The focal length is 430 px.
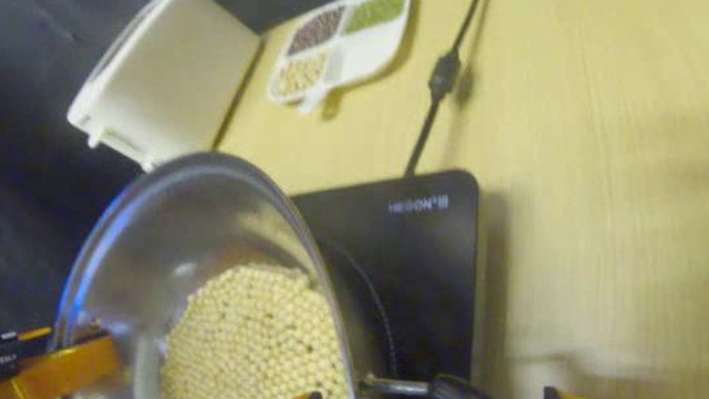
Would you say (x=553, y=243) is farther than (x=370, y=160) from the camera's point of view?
No

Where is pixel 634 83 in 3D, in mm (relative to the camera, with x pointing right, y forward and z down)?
(183, 228, -94)

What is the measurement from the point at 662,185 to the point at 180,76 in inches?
18.68

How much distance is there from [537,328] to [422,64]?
0.264 metres

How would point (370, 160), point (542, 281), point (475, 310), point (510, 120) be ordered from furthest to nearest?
point (370, 160) > point (510, 120) > point (542, 281) > point (475, 310)

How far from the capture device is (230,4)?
19.97 inches

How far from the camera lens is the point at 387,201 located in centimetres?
23.6

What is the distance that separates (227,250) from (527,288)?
18.4 cm

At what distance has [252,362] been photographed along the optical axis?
227 millimetres

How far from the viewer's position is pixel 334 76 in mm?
388

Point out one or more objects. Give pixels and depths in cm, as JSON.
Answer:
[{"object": "cooktop", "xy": [420, 238], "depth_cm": 21.5}, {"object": "pot", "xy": [204, 257], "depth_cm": 27.1}]

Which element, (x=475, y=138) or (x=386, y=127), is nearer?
(x=475, y=138)

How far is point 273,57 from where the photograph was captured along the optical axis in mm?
512

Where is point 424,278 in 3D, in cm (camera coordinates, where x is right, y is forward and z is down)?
(3.4, 20.3, 4.5)

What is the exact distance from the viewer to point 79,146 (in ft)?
2.639

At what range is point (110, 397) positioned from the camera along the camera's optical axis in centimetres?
25.9

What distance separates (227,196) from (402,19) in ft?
0.883

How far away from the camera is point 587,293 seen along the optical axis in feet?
0.642
